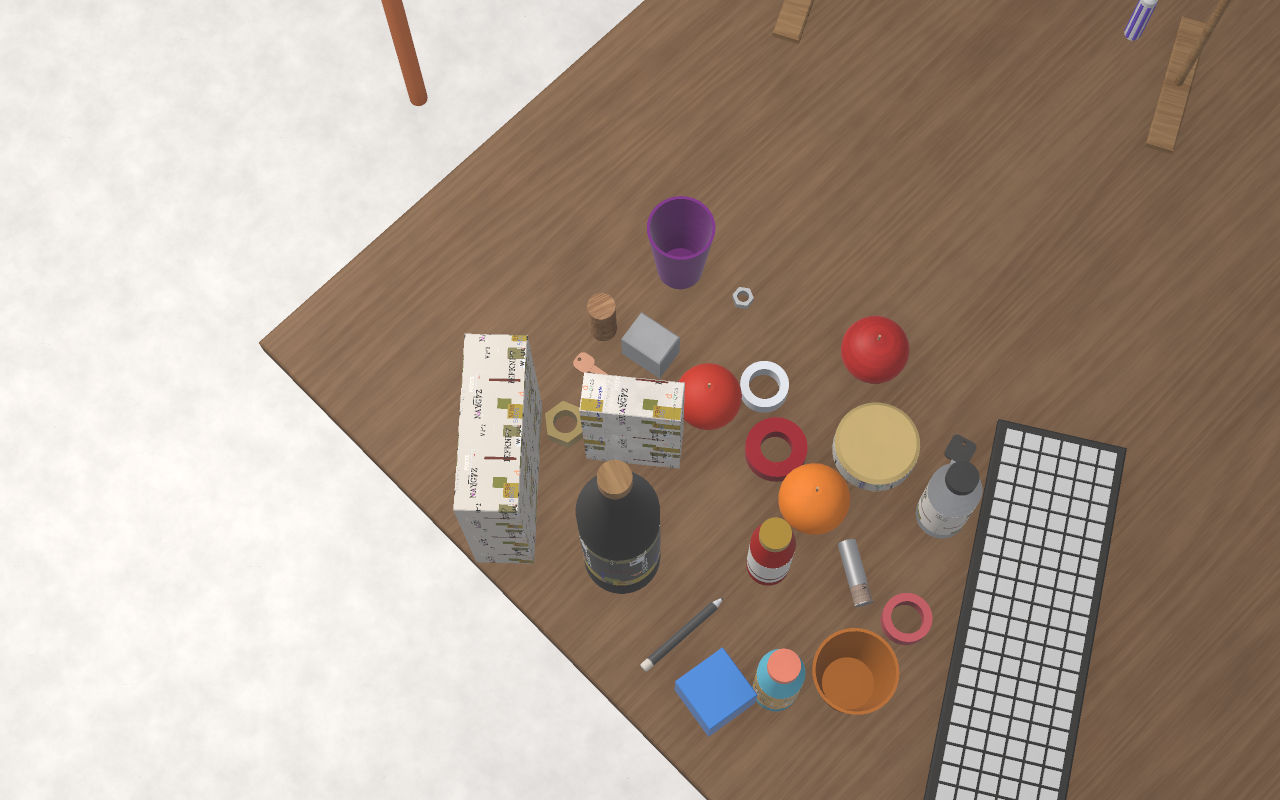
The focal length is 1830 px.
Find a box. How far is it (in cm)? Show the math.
Pixel: (632, 419)
Endpoints: (580, 415), (682, 425)
Span in the image = √((682 - 580)² + (425 - 415)²) = 102 px
Real span ≈ 9.5 cm
Depth = focal length · real span / span in the image = 1830 · 9.5 / 102 = 170.4 cm
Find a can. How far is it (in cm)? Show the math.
Pixel: (876, 446)
Endpoints: (832, 447), (919, 447)
Span in the image = 919 - 832 = 87 px
Real span ≈ 8.6 cm
Depth = focal length · real span / span in the image = 1830 · 8.6 / 87 = 180.9 cm
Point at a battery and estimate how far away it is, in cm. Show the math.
Pixel: (855, 572)
Endpoints: (846, 540), (864, 605)
Span in the image = √((864 - 846)² + (605 - 540)²) = 67 px
Real span ≈ 6.6 cm
Depth = focal length · real span / span in the image = 1830 · 6.6 / 67 = 180.3 cm
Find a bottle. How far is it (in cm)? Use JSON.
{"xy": [771, 552], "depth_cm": 169.7}
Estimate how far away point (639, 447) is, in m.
1.783
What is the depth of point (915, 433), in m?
1.814
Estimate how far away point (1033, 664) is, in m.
1.761
